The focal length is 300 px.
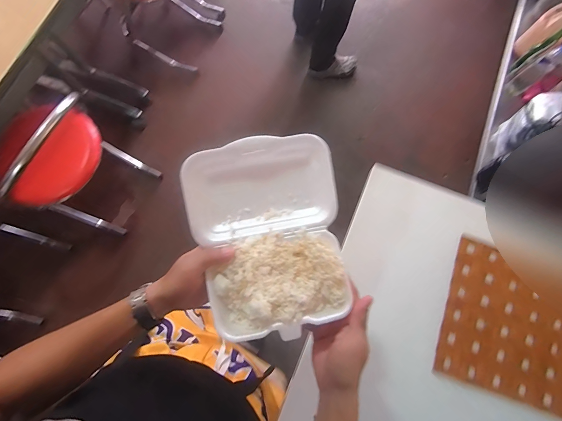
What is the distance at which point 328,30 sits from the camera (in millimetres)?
1432

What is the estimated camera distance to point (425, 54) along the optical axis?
1608 millimetres

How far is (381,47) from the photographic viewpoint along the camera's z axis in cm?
166.9

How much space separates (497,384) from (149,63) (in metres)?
1.861

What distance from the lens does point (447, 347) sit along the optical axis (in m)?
0.611

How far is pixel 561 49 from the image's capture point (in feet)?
3.920

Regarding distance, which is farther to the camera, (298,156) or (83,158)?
(83,158)

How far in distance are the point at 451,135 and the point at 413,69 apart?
15.99 inches

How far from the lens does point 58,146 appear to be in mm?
1063

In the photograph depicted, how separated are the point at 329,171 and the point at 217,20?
1.752 m

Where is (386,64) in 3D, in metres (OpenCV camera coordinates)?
(0.569, -0.791, 1.643)

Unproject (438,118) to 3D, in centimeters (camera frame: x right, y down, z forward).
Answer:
(80.8, -47.0, 155.6)

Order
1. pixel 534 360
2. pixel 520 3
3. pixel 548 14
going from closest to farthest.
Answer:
1. pixel 534 360
2. pixel 548 14
3. pixel 520 3

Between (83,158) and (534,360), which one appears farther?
(83,158)

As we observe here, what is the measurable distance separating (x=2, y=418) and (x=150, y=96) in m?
1.576

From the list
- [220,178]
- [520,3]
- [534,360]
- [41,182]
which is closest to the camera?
[220,178]

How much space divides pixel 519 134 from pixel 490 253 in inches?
31.86

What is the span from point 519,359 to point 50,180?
1426 millimetres

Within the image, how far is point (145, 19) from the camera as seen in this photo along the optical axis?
165.7cm

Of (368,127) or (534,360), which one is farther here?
(368,127)

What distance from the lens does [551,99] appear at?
3.664 ft

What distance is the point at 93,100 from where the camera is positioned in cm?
151.4

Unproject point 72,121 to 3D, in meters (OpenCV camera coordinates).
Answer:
(-0.724, -0.311, 1.055)
